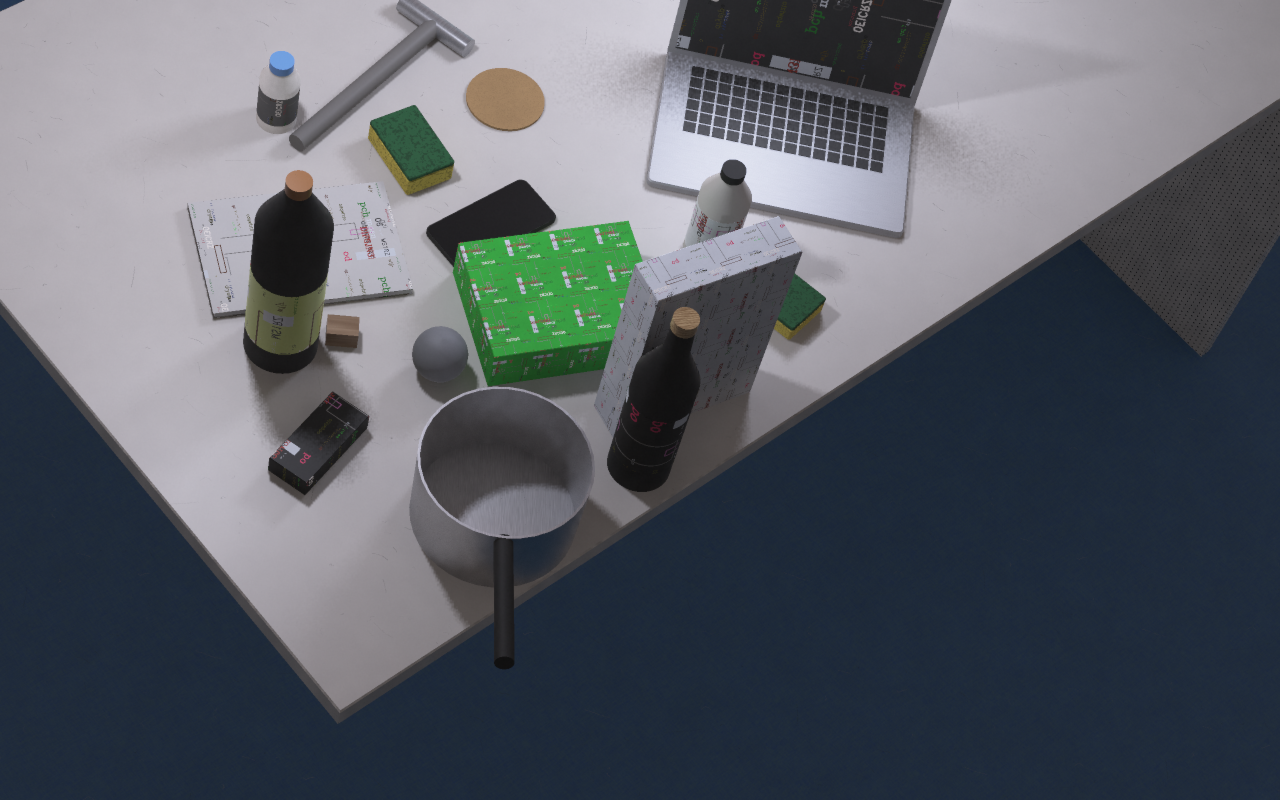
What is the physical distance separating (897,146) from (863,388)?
2.870ft

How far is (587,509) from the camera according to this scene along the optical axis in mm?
3161

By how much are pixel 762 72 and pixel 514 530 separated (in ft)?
2.588

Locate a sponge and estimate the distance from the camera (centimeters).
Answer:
[411, 149], 336.3 centimeters

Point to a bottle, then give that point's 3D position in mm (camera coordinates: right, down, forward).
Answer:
(656, 409), at (18, 11, 3044)

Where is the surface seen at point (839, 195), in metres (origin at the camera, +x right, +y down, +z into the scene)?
(0.254, -0.261, 3.472)

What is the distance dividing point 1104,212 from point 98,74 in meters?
1.299

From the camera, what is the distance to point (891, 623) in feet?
13.513

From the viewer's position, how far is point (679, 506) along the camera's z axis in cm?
416.8

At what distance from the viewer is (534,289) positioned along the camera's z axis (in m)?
3.244

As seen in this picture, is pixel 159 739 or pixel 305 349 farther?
pixel 159 739

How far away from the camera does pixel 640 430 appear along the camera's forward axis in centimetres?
308.7

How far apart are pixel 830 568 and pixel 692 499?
23.6cm

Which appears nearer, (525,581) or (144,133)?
(525,581)

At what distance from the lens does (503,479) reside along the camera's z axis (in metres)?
3.158

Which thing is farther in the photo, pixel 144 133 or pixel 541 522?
pixel 144 133

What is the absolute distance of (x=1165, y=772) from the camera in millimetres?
4059

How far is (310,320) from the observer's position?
10.239 ft

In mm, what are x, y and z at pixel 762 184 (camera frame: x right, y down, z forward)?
(156, -274, 3460)
